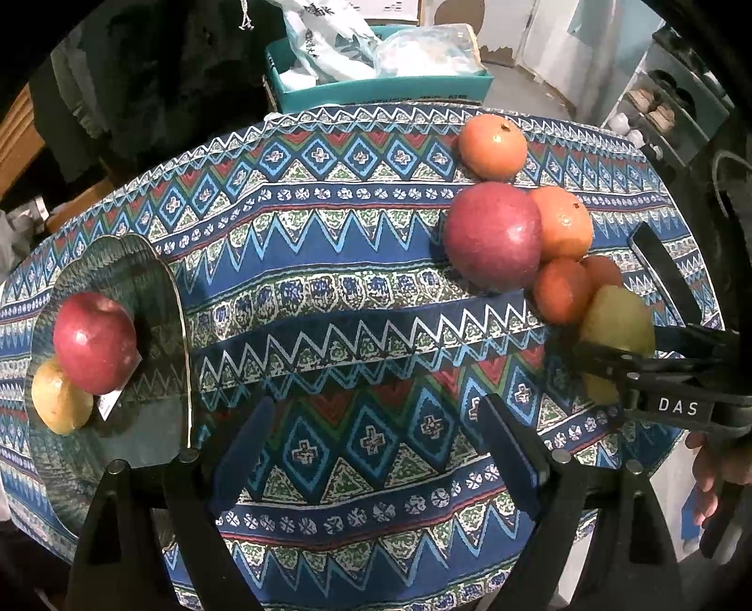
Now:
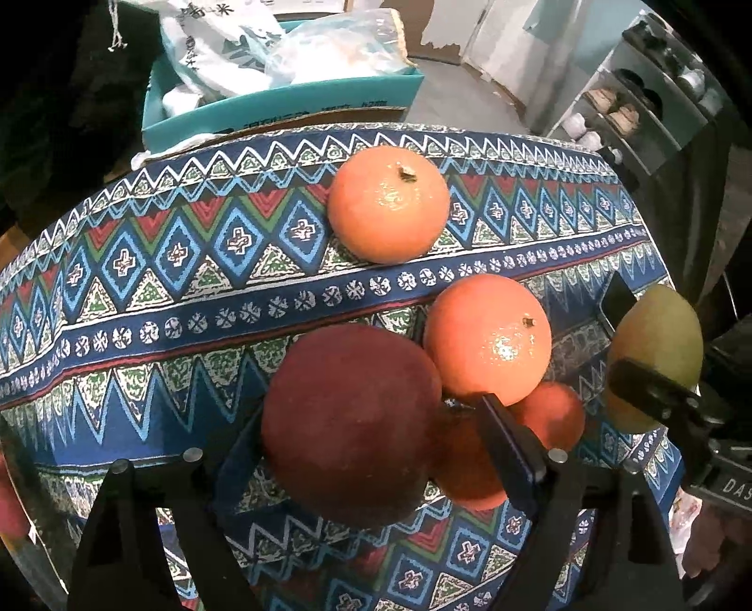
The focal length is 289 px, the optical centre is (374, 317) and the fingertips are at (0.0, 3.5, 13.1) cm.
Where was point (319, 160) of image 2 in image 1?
[445, 122]
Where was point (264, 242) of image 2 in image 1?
[418, 160]
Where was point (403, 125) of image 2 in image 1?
[491, 108]
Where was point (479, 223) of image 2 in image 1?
[543, 172]
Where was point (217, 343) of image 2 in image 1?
[396, 205]
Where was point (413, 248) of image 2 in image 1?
[510, 169]
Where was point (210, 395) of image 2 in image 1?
[391, 232]
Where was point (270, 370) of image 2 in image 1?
[430, 224]
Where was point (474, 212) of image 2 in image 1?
[540, 165]
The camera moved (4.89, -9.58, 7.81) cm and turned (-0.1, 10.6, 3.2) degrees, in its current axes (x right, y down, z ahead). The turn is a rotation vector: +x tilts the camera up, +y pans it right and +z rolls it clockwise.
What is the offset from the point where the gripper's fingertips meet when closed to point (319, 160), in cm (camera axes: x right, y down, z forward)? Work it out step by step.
Match in image 1: (445, 122)
Lens distortion: too large to triangulate
Depth by eye ≈ 15.7 cm
Right of the camera ≈ -3.3 cm
Down from the camera ≈ -9.7 cm
Offset = (right, down, depth) − fingertips = (-3.3, -9.7, 15.7) − (0.0, 3.5, 13.1) = (-3.3, -13.2, 2.6) cm
Between the fingers? no
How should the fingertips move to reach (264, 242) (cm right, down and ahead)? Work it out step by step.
Match in image 1: (418, 160)
Lens distortion: too large to triangulate
Depth by eye ≈ 14.5 cm
Right of the camera ≈ -5.9 cm
Down from the camera ≈ -4.1 cm
Offset = (right, down, depth) − fingertips = (-5.9, -4.1, 14.5) − (0.0, 3.5, 13.1) = (-5.9, -7.6, 1.4) cm
Between the fingers? no
